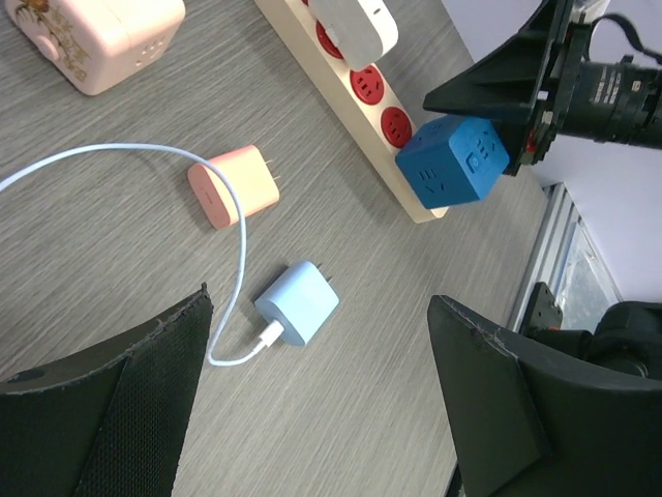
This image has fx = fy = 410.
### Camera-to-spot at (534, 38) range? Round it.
About 29 cm

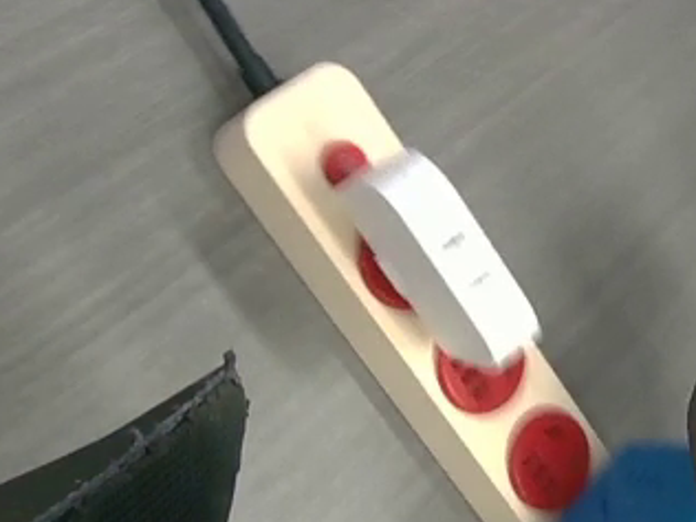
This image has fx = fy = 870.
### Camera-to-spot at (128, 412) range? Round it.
About 27 cm

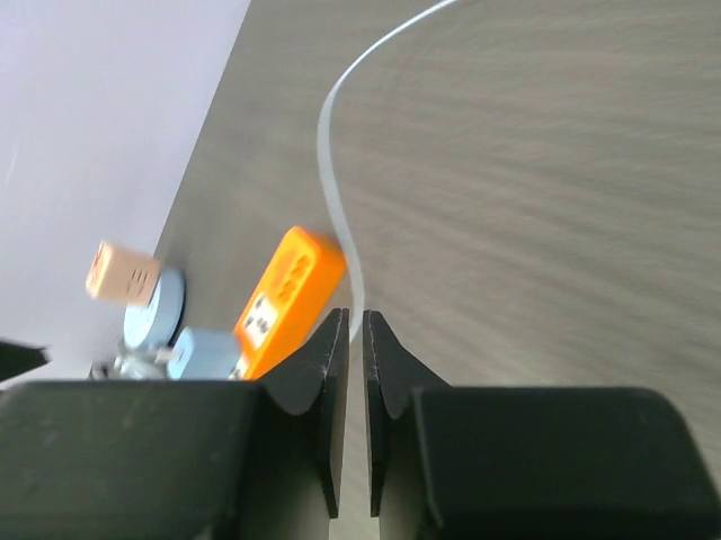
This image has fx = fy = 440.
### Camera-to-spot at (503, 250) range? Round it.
About 25 cm

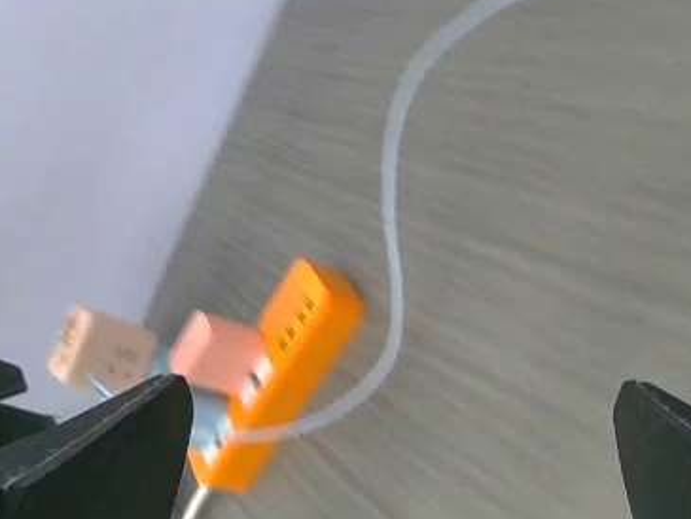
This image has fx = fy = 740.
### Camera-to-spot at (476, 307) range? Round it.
About 38 cm

